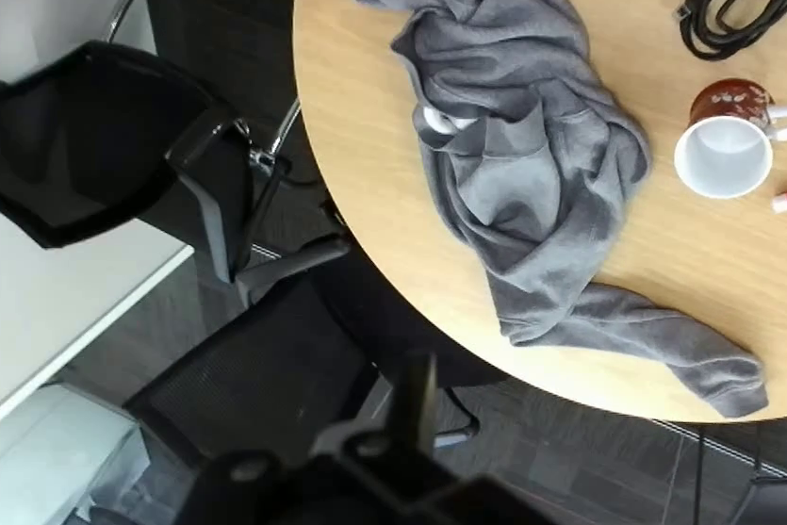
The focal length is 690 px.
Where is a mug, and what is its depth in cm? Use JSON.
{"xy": [724, 145], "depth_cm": 76.3}
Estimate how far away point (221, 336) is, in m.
1.346
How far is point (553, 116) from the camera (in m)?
0.743
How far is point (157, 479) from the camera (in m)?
3.453
